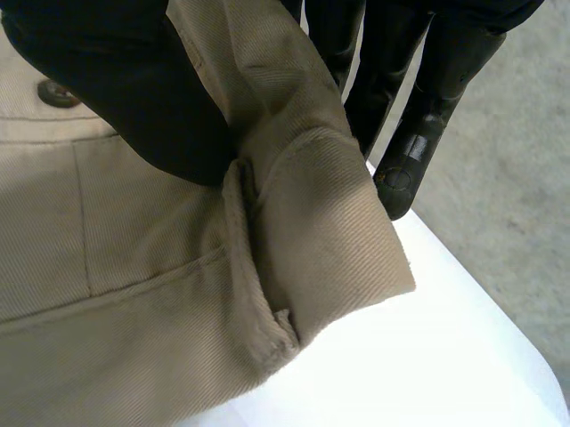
Question: How far does the point at [494, 162] lie from the point of view of this shot?
1. 130.7 cm
2. 57.1 cm
3. 86.3 cm
Answer: 2.

Question: how far is the point at [494, 162] from the point at [564, 264] in real life
1. 19.8 cm
2. 37.5 cm
Answer: 1.

Question: Along the viewing direction, how far away is the point at [529, 294]?
1. 38.3 cm
2. 59.5 cm
3. 15.9 cm
4. 24.6 cm
Answer: 2.

Question: What depth does the camera see the point at [564, 264] at?
1. 56.1 cm
2. 26.6 cm
Answer: 1.

